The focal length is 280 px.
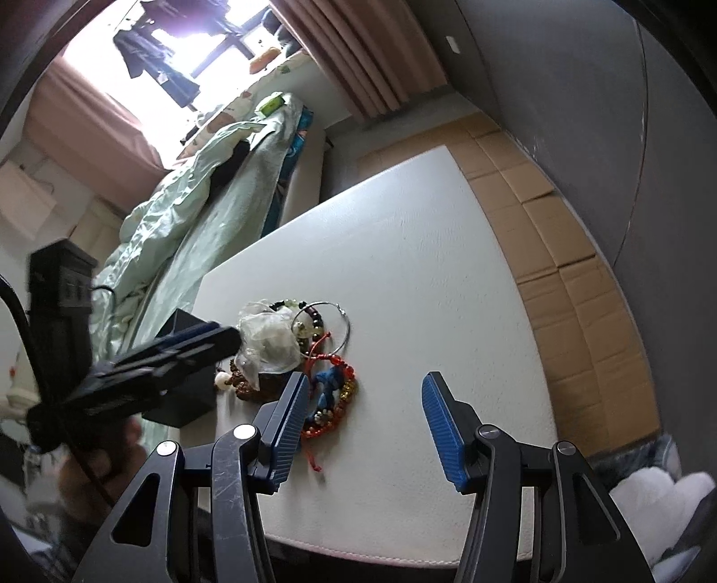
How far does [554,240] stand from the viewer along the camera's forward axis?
57.5 centimetres

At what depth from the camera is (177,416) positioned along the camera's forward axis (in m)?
0.256

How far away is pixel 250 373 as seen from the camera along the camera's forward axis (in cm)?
20.9

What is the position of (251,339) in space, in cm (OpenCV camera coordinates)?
(-8.9, 2.5, 20.8)

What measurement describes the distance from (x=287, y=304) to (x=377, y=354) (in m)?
0.103

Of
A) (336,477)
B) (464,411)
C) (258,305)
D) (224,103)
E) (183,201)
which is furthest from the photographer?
(224,103)

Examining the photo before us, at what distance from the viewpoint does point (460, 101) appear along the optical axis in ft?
3.577

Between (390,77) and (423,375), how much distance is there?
1.566 meters

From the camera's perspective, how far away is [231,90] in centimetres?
151.6

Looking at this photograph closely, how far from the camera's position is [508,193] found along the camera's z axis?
71.1 centimetres

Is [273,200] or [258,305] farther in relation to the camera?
[273,200]

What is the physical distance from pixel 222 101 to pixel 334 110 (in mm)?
995

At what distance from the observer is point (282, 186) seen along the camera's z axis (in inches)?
32.80

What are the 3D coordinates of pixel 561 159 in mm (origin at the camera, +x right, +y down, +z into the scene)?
(533, -399, 516)

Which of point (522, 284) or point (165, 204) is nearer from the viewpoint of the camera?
point (522, 284)

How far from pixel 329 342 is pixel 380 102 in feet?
5.028

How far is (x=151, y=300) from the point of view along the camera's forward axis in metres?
0.609

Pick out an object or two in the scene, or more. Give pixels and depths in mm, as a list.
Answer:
- cardboard (577, 286): 501 mm
